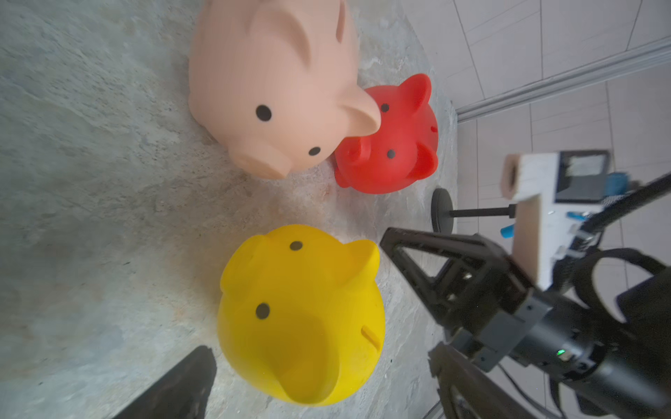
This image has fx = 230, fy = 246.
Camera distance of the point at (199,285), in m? 0.159 m
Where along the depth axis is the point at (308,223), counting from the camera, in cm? 23.5 cm
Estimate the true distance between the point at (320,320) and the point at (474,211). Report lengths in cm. 50.9 cm
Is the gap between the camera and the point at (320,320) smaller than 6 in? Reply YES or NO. YES
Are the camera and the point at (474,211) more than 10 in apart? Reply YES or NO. YES
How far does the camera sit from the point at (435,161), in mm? 208 mm
